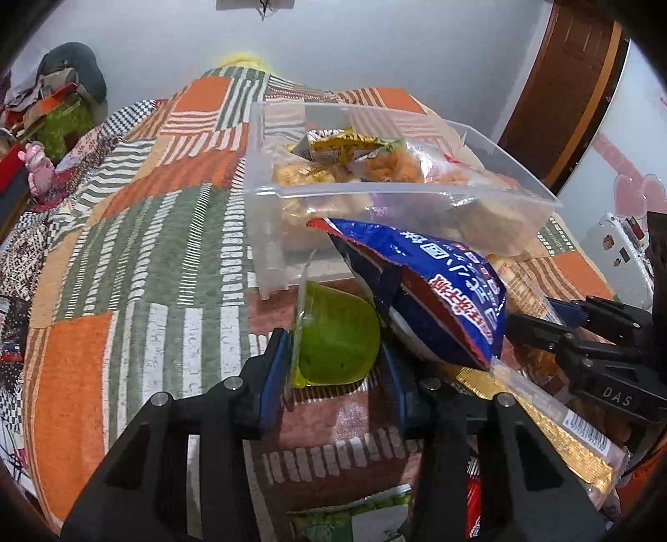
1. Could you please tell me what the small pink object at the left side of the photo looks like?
It looks like a small pink toy animal figure.
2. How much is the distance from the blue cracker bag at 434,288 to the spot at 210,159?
31.5 centimeters.
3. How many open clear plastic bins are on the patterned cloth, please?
There is one open clear plastic bin on the cloth.
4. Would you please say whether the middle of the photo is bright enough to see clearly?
Yes, the middle of the photo is well lit and easy to see.
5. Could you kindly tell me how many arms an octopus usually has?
Eight arms
